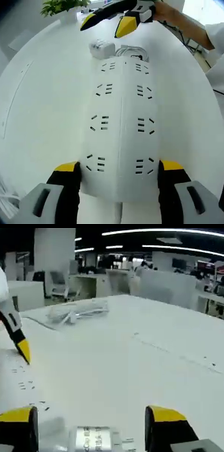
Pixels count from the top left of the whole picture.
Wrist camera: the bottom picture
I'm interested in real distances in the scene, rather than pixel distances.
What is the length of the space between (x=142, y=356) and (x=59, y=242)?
5090 mm

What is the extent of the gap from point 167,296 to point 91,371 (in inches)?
38.80

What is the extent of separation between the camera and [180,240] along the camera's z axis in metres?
4.006

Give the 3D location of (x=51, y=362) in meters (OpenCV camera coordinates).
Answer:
(-0.114, 0.044, 0.286)

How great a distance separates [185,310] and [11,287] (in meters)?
2.137

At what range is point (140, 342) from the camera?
0.393 m

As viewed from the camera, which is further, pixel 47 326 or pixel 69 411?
pixel 47 326

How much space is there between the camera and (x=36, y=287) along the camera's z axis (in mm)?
2033

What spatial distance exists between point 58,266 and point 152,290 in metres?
4.143

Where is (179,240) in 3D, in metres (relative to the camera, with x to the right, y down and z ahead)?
(2.210, -3.080, 3.968)

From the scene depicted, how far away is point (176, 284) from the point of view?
100.8 centimetres

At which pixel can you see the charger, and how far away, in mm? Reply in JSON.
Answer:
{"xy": [98, 441], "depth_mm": 116}

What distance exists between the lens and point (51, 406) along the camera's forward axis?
18.4 cm

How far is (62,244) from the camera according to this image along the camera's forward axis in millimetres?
4134

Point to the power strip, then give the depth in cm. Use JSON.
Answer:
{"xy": [13, 386], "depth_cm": 18.4}

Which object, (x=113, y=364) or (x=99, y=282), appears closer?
(x=113, y=364)

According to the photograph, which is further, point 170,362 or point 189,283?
point 189,283

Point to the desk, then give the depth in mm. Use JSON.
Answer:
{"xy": [190, 379], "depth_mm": 262}

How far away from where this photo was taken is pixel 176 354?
1.140 feet

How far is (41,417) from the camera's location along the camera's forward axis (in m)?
0.164
